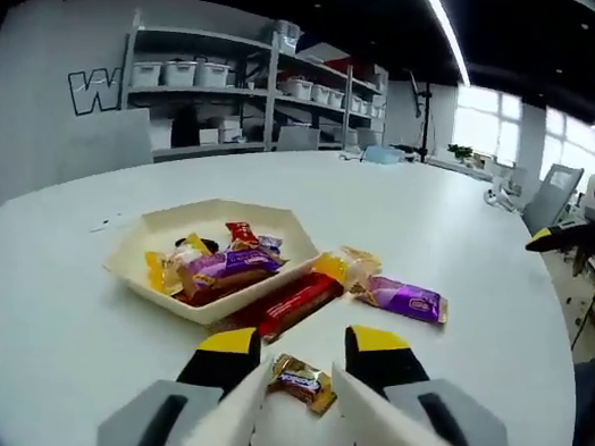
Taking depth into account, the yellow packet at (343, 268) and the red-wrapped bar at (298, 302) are 6.2 cm apart.
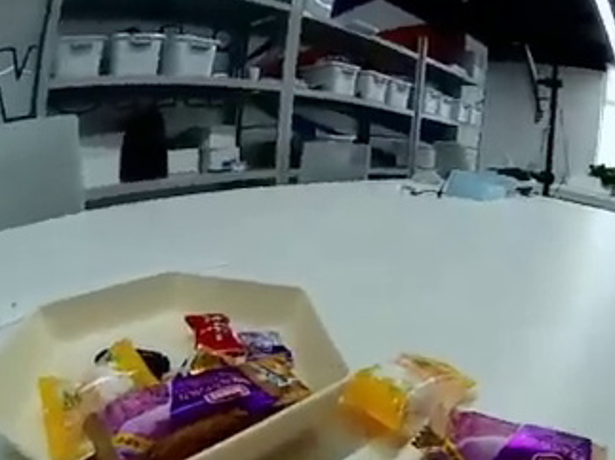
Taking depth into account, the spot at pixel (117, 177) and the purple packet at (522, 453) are 232.6 cm apart.
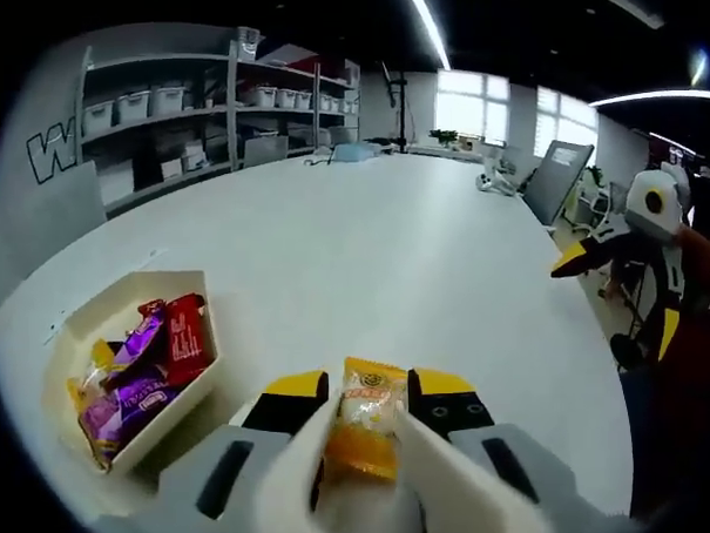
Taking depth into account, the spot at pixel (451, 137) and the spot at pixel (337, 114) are 179.3 cm apart.
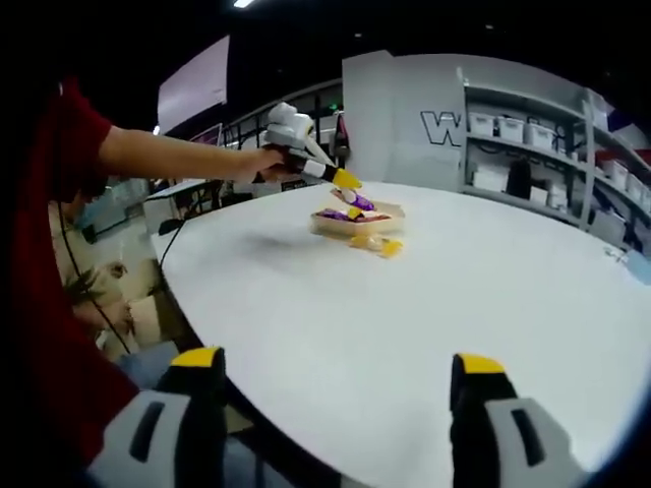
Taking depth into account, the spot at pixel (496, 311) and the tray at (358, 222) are 28.1 cm apart.
